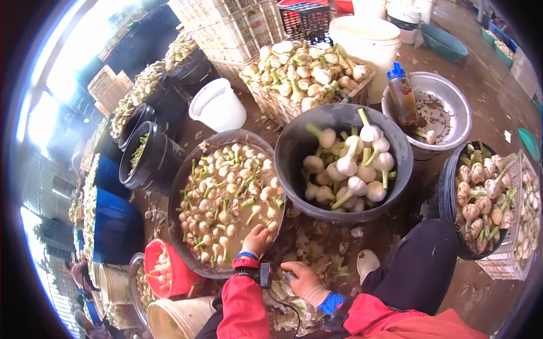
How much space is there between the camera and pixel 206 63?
3.658 feet

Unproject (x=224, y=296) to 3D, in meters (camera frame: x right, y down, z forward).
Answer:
(-0.147, 0.286, 0.319)

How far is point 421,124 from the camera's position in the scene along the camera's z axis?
0.46m

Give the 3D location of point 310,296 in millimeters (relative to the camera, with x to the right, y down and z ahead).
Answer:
(51, 270, 319)

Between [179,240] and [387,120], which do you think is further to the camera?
[179,240]

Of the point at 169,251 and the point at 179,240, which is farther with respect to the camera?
the point at 179,240

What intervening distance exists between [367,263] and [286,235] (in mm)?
336

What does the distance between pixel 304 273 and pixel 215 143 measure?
689 millimetres

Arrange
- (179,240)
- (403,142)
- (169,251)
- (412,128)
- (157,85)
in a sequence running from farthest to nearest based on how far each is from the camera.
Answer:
(157,85) > (179,240) > (169,251) > (412,128) > (403,142)

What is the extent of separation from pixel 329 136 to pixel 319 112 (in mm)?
82

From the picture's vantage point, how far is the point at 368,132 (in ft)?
1.35

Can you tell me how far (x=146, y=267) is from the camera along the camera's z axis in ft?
1.79

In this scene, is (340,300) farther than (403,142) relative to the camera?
No

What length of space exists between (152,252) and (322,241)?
780 mm

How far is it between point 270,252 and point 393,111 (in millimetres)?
695

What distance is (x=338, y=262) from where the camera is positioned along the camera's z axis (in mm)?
575

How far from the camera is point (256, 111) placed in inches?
42.19

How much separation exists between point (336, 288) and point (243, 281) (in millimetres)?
408

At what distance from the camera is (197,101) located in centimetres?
88.1

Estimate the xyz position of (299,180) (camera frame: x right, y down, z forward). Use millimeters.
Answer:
(36, 19, 539)

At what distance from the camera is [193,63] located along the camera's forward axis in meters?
1.00

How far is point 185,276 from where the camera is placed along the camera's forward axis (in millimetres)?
539

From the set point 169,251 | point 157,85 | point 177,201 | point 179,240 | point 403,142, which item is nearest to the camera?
point 403,142
